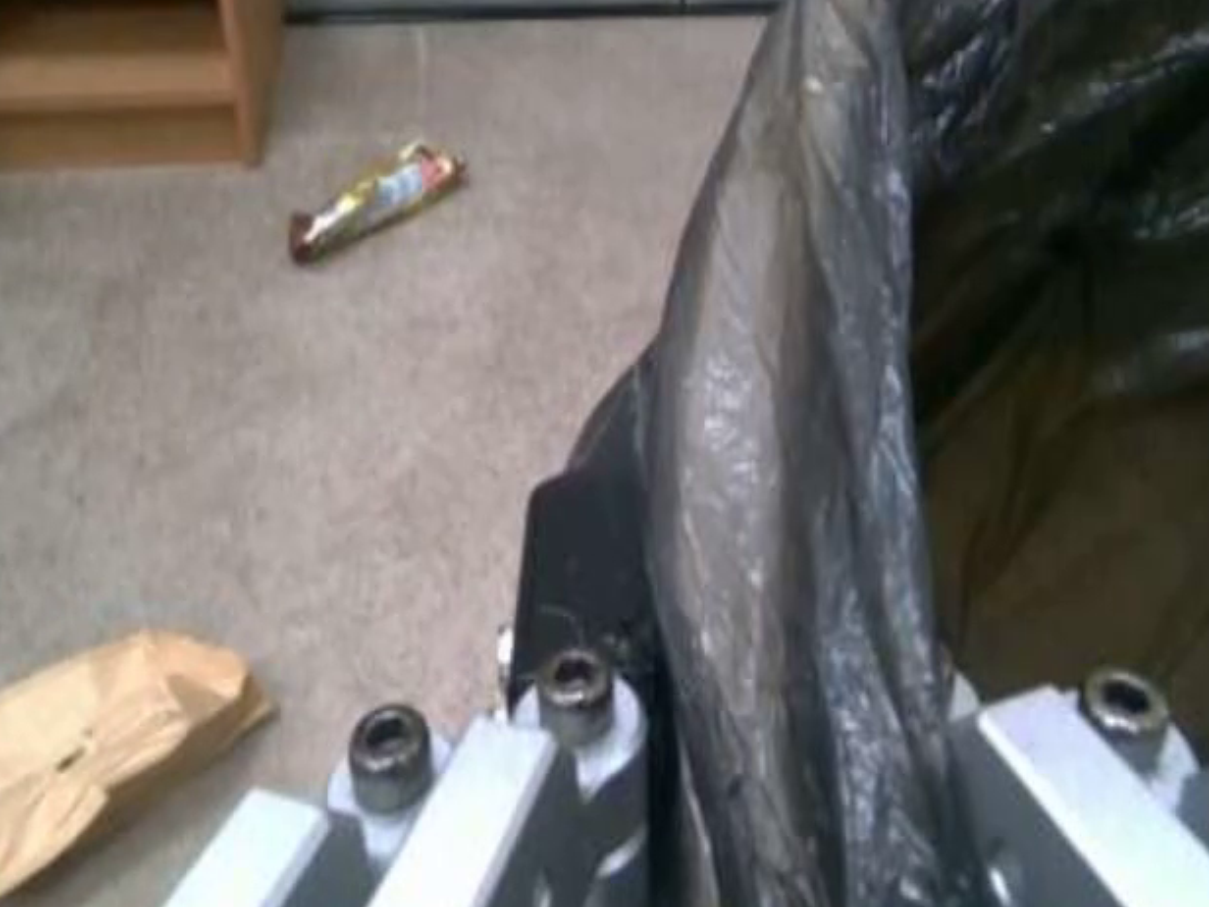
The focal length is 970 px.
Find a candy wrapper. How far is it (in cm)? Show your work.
Pixel: (424, 173)
Endpoints: (291, 251), (451, 155)
Apparent span = sqrt((451 - 291)**2 + (251 - 155)**2) = 187 px
Physical span ~ 19.6 cm
Depth = focal length * physical span / apparent span = 970 * 19.6 / 187 = 101.7 cm
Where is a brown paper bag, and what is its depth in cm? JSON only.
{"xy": [44, 762], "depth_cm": 53.2}
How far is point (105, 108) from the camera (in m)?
1.011
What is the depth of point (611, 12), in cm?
136.7
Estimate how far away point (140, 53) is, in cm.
107.0
